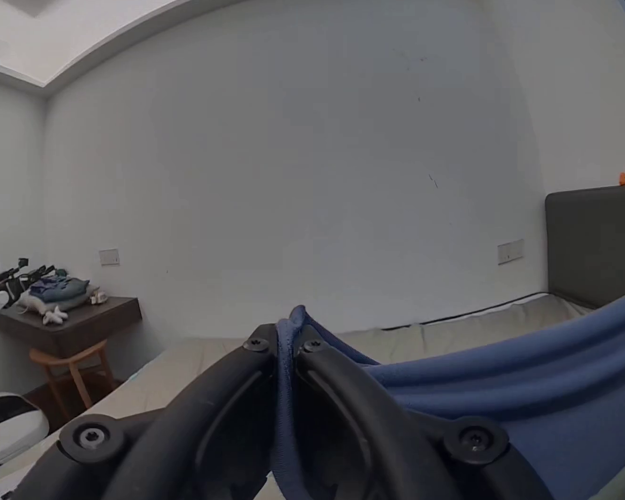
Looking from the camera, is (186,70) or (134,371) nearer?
(186,70)

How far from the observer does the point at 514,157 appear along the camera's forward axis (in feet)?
3.46

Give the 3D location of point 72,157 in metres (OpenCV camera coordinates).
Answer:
(-1.614, -0.570, 1.244)

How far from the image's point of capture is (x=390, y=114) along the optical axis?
3.555 ft

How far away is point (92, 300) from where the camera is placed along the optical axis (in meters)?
1.15

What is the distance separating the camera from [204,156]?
3.854ft

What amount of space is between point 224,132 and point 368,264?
0.92 m

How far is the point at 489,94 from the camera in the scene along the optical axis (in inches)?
40.07

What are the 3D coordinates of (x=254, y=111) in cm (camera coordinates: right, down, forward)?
(-26.5, -64.8, 112.6)

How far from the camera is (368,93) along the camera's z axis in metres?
1.08

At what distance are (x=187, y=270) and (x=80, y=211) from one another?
91.9cm

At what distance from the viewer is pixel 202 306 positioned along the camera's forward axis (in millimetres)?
1287

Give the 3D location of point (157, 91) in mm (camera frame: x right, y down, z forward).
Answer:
(-854, -867, 1141)

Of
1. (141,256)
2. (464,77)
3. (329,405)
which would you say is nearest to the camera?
(329,405)

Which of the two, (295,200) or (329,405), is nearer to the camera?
(329,405)

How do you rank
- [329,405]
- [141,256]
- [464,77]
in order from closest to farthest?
[329,405], [464,77], [141,256]

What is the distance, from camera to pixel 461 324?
1094mm

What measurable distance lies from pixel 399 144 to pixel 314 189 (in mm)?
439

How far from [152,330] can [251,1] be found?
1985 mm

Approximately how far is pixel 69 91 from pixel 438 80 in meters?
2.47

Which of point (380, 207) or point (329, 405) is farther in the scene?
point (380, 207)

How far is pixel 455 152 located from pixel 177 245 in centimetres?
142.4

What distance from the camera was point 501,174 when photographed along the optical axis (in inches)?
42.38
